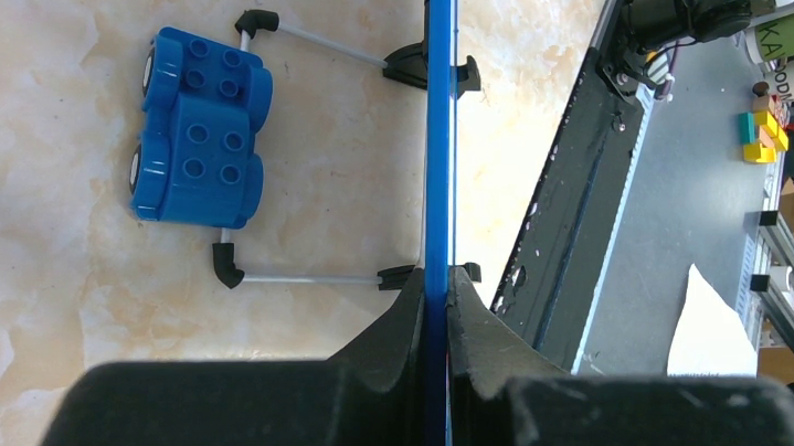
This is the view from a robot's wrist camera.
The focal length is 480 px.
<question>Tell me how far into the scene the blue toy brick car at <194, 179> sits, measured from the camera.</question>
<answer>The blue toy brick car at <194, 179> sits about 214 mm away.</answer>
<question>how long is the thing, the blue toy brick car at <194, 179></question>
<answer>Looks like 92 mm.</answer>
